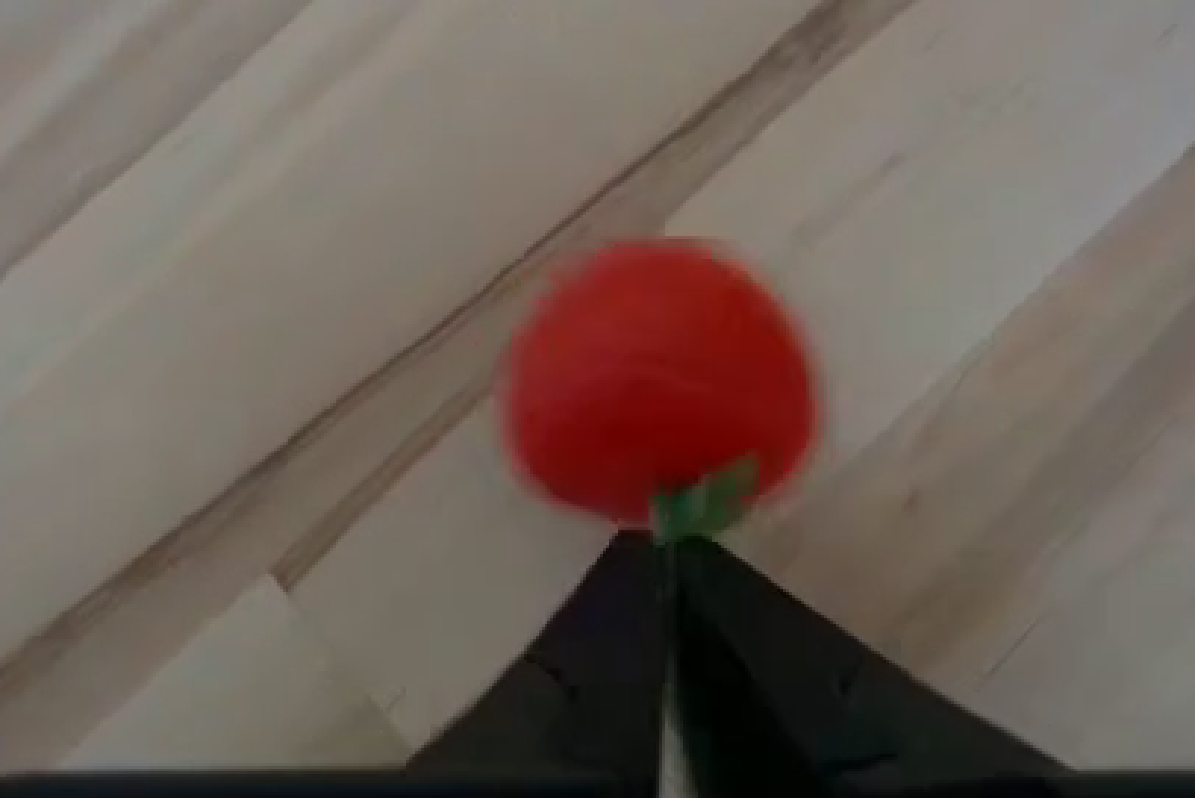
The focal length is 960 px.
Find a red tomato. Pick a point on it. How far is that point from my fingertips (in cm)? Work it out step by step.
Where the fingertips would meet: pixel (666, 588), depth: about 11.0 cm
Red tomato: pixel (660, 378), depth: about 11.7 cm
Forward = object depth - fingertip depth = 11.7 - 11.0 = 0.7 cm
Right of the fingertips: about 0.0 cm
Down from the fingertips: about -2.4 cm
Distance = sqrt(forward^2 + right^2 + down^2) = sqrt(0.7^2 + 0.0^2 + (-2.4)^2) = 2.5 cm
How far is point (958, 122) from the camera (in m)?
0.145
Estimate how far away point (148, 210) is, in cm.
15.7
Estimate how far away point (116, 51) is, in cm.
16.1
